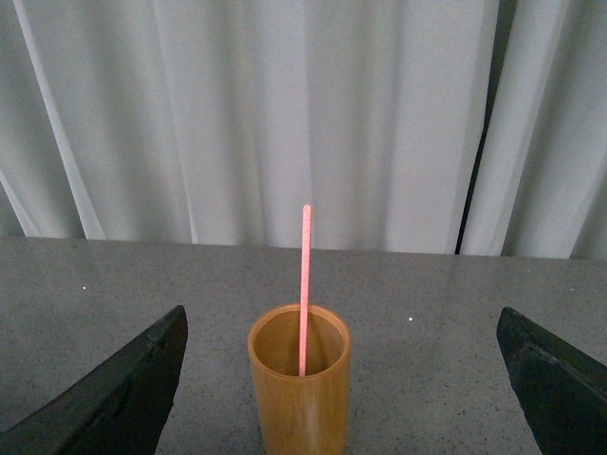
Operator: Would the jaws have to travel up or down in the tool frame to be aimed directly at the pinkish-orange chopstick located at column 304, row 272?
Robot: Down.
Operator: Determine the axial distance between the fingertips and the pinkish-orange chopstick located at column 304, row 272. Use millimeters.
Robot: Approximately 180 mm.
